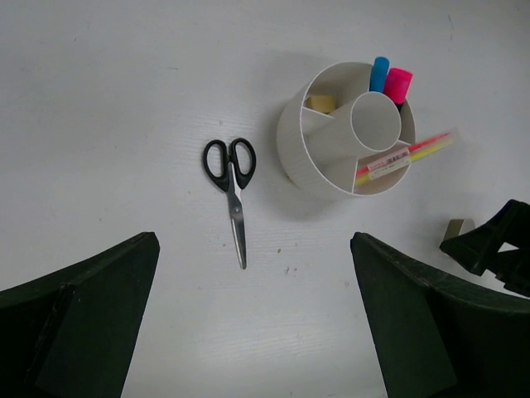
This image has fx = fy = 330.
Prompt: Is the blue cap located at x=382, y=64 still farther away than 20 inches along the line the tool tip is pointing? Yes or no?
Response: No.

Prompt: Is the white organiser located at x=323, y=148 still farther away than 5.7 inches along the line the tool tip is pointing? Yes or no?
Response: Yes.

Prompt: Is the pink cap located at x=398, y=79 still farther away than 4.8 inches along the line the tool tip is pointing? Yes or no?
Response: Yes.

Prompt: Gripper needs to go left or right to reach the white organiser located at x=323, y=148?
Response: right

Prompt: Should the end effector go left or right so it's aligned with the blue cap located at x=382, y=64?
Response: right

Prompt: sideways move needed to align with the pink cap located at x=398, y=79? Use inches. Just the number. Count right as positive.
Response: +5.8

